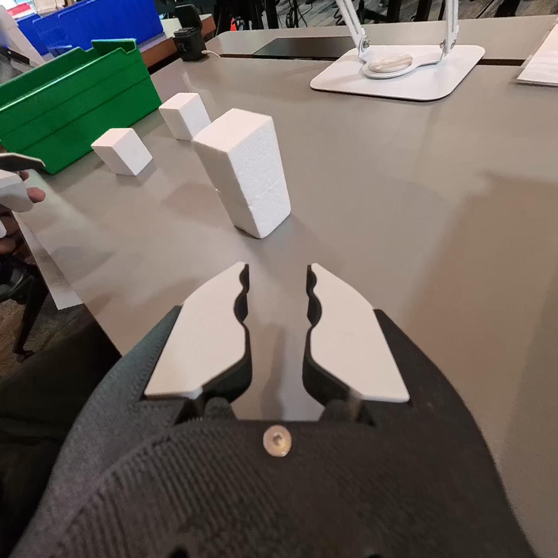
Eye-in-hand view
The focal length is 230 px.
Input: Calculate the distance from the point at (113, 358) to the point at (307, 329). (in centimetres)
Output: Just about 27.9 cm.
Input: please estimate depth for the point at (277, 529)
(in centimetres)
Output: Looks like 3.9 cm.
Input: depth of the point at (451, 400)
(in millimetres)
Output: 63 mm or so.
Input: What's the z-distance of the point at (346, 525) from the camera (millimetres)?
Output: 40 mm from the camera.
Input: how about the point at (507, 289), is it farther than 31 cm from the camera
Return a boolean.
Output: False
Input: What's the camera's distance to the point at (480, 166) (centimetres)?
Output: About 23.8 cm from the camera.
